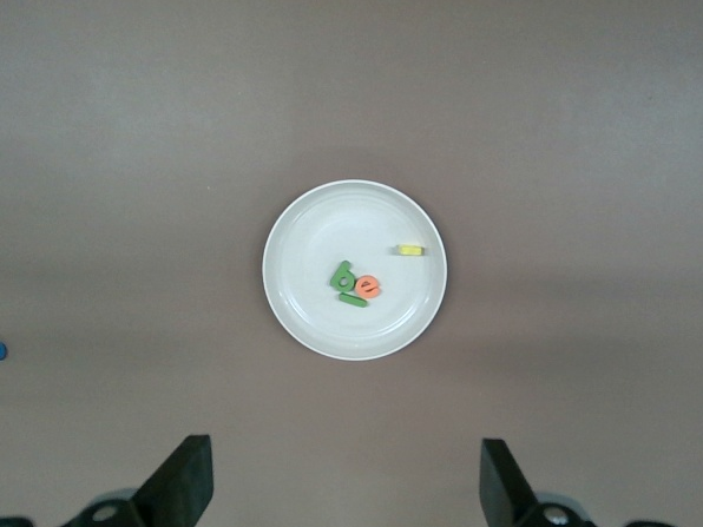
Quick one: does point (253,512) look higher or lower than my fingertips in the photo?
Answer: Lower
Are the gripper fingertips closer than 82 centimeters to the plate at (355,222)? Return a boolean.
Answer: True
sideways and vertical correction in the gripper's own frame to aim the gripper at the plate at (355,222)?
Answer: Left: 1.3 centimeters; up: 8.6 centimeters
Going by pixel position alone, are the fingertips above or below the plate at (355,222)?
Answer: Below
